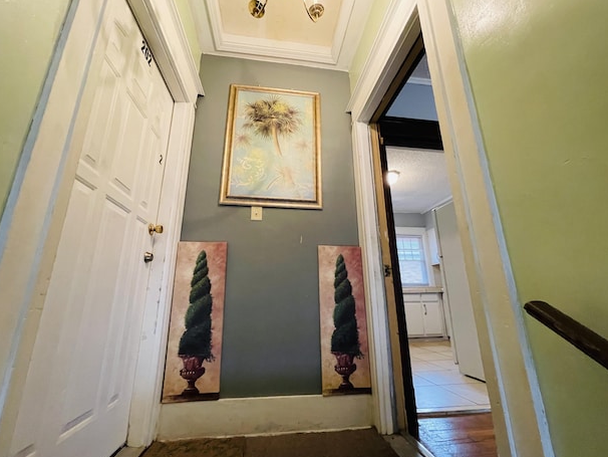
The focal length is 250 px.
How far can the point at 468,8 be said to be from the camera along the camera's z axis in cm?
81

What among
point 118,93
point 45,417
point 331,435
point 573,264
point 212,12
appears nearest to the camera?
point 573,264

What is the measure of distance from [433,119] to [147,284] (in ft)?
8.10

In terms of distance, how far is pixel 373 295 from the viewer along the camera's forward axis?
1544mm

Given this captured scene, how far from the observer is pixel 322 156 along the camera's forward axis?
1897mm

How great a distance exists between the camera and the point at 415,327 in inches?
182

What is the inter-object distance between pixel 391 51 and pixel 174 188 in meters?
1.47

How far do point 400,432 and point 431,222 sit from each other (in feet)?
16.5

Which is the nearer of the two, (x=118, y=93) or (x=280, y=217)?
(x=118, y=93)

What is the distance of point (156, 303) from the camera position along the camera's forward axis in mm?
1377

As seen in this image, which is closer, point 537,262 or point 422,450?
point 537,262

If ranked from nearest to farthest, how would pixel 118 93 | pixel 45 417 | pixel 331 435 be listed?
1. pixel 45 417
2. pixel 118 93
3. pixel 331 435

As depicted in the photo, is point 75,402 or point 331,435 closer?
point 75,402

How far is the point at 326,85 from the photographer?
2.09m

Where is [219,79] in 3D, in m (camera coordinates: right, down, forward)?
(-0.66, -1.15, 1.93)

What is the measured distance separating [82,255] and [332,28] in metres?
2.24

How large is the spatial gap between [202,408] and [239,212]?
1.15 meters

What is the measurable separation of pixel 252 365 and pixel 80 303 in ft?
3.03

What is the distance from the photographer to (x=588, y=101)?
19.7 inches

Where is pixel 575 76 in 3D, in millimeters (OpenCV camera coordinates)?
(557, -311, 526)

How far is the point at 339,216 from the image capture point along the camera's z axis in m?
1.78

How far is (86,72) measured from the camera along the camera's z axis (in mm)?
737

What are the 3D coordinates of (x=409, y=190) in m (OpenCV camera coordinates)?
(1.93, -0.70, 4.62)
